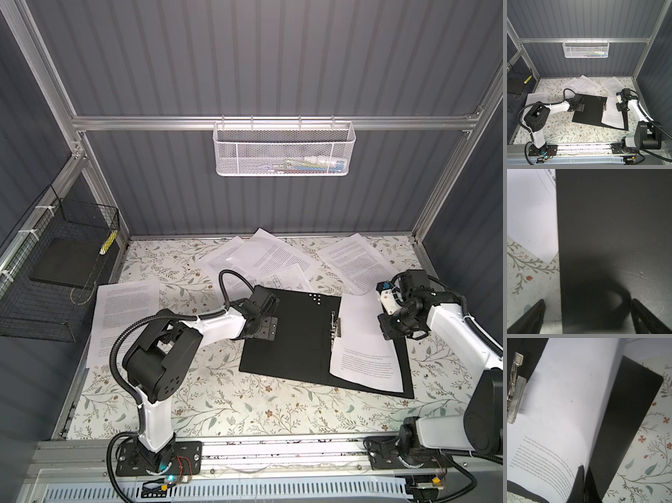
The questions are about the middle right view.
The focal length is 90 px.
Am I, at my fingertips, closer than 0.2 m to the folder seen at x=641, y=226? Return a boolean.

True

